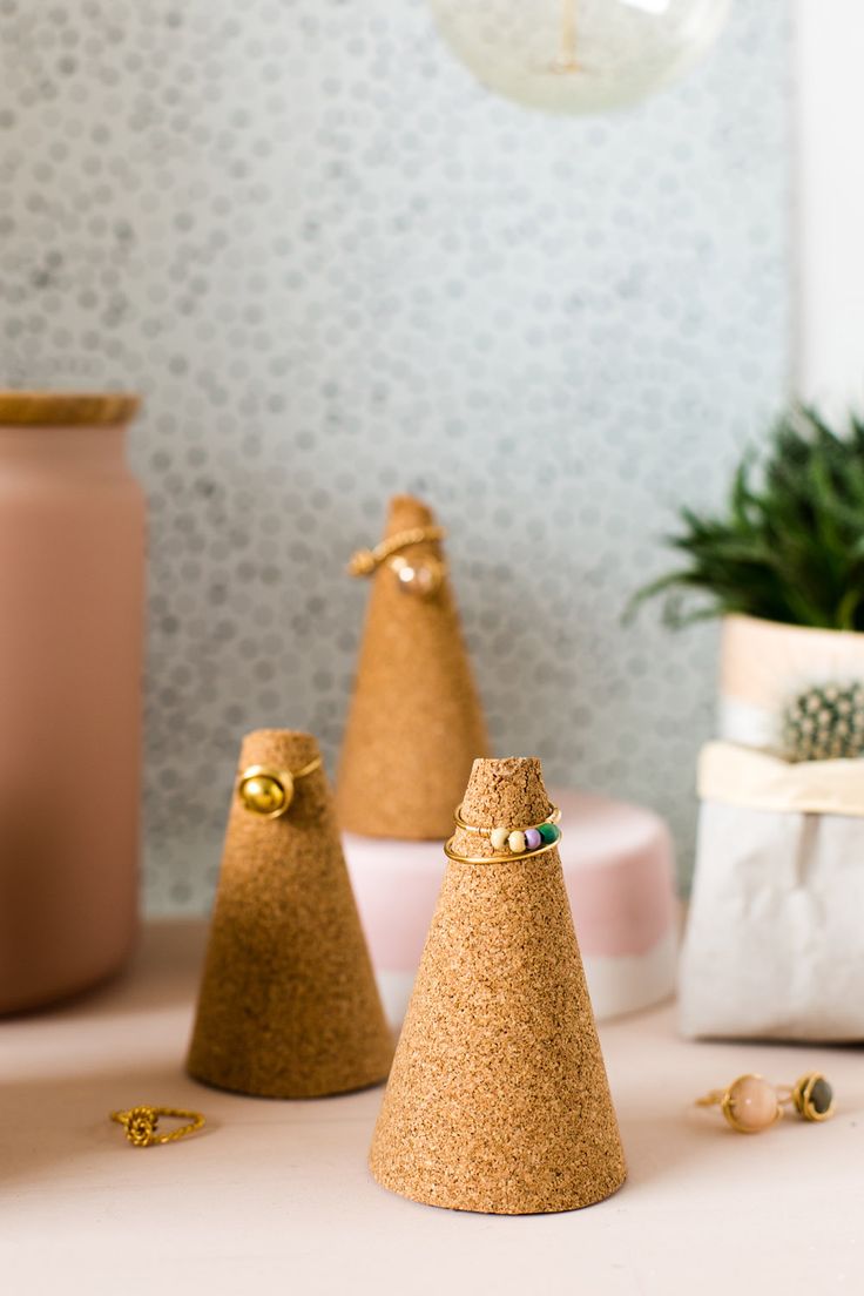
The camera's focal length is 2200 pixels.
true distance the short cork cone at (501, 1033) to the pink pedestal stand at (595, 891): 3.9 in
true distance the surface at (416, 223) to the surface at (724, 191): 3.1 in
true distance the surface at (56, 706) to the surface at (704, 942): 5.5 in
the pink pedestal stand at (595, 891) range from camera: 18.2 in
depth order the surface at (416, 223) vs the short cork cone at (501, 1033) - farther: The surface at (416, 223)
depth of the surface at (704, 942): 17.4 in
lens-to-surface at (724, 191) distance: 21.8 in
